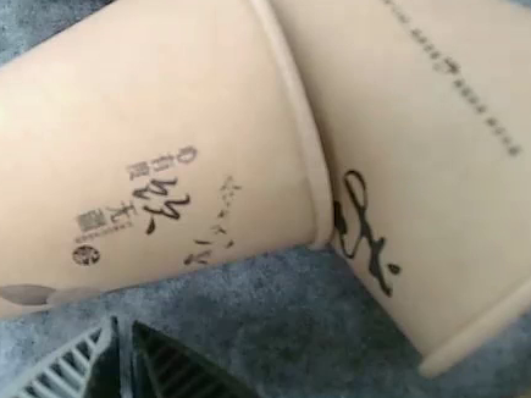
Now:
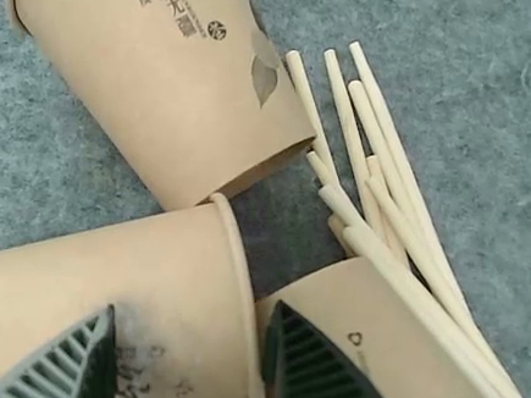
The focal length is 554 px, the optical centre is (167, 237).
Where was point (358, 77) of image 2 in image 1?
out of view
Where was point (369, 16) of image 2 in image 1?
out of view
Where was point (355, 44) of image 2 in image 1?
out of view
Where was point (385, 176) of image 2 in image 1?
out of view
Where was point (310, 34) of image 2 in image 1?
out of view
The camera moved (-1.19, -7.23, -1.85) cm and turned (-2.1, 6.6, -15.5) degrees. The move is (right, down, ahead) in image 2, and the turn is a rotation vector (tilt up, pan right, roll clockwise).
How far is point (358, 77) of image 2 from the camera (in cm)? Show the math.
Match in image 1: out of view, so can't triangulate
Estimated depth ≈ 21.9 cm
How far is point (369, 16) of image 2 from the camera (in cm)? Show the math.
Match in image 1: out of view, so can't triangulate
Estimated depth ≈ 22.7 cm
